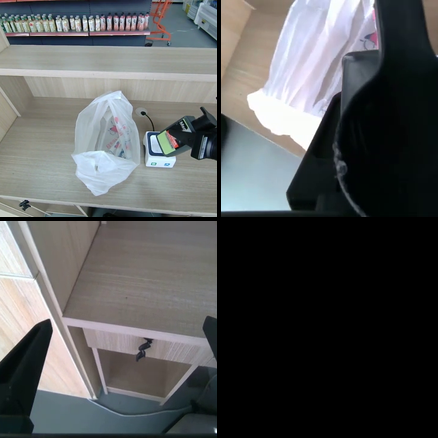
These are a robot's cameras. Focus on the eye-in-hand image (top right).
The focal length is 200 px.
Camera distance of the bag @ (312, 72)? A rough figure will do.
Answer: 41 cm
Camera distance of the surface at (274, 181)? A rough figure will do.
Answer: 135 cm
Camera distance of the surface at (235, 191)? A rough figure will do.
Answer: 151 cm
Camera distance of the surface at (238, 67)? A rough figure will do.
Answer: 60 cm
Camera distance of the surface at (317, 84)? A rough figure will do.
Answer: 41 cm
